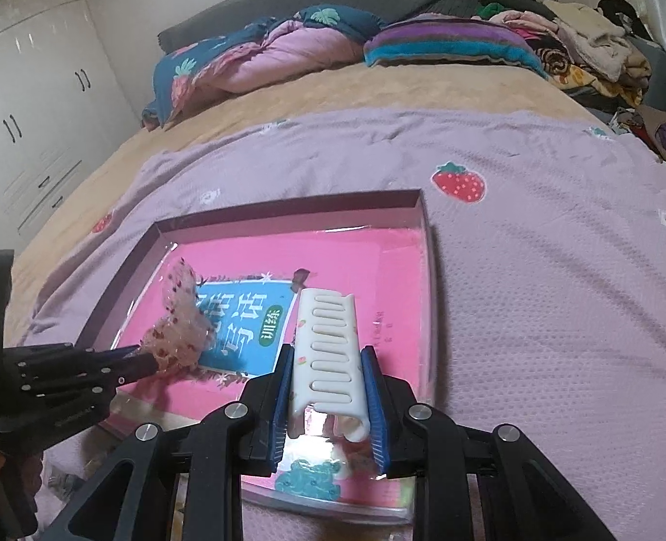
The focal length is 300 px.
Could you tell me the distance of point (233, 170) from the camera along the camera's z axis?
411mm

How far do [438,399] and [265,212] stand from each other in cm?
21.9

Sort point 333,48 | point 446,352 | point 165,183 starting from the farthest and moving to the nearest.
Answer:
point 333,48 > point 165,183 > point 446,352

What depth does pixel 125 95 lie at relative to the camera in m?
1.91

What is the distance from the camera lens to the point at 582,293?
161 millimetres

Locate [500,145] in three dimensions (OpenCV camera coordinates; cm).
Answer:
(21.4, -16.2, 31.6)

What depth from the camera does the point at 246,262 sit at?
270 millimetres

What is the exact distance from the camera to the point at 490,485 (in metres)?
0.05

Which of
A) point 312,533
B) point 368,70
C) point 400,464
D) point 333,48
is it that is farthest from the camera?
point 333,48

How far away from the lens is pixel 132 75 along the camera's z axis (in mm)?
1769

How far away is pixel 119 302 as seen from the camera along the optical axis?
26.0 centimetres

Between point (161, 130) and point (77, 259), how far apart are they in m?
1.00

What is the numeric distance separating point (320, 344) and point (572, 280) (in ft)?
0.63

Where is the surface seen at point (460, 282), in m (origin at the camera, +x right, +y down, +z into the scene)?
(0.091, 0.008, 0.199)

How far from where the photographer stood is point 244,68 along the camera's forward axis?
914 mm

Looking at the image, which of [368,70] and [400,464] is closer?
[400,464]

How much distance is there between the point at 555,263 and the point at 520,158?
0.17 metres

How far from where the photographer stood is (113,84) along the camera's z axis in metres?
1.75

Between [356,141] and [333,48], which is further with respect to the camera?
[333,48]

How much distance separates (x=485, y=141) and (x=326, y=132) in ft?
0.78

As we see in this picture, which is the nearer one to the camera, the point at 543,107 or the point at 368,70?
the point at 543,107

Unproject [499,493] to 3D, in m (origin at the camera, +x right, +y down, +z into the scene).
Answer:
(0.038, 0.050, 0.045)

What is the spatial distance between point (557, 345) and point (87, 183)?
149.7 centimetres
